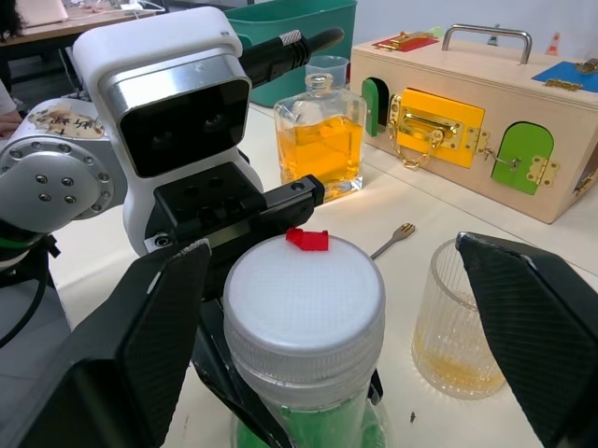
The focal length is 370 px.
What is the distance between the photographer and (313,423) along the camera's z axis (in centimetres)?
10.1

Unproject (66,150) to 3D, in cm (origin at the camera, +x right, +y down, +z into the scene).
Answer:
(-12.0, -3.7, 18.9)

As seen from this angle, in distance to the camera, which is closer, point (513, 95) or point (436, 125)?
point (513, 95)

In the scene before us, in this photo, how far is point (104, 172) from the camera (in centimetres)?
20.3

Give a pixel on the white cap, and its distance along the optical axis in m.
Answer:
(303, 314), 0.089 m

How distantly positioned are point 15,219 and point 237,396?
0.549 ft

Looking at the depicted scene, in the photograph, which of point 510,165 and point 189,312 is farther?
point 510,165

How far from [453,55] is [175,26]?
42.3 cm

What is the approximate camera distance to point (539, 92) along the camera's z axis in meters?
0.342

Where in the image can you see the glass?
(458, 322)

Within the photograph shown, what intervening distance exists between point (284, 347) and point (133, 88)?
0.077 metres

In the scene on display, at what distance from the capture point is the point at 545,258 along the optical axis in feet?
0.240

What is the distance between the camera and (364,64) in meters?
0.489

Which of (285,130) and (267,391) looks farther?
(285,130)

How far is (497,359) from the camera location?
85mm

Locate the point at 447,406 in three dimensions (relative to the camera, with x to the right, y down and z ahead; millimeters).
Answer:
(101, 126, 249)

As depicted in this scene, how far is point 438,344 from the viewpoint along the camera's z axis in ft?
0.774

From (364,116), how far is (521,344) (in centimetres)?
36.7

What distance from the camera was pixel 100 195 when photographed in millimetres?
212
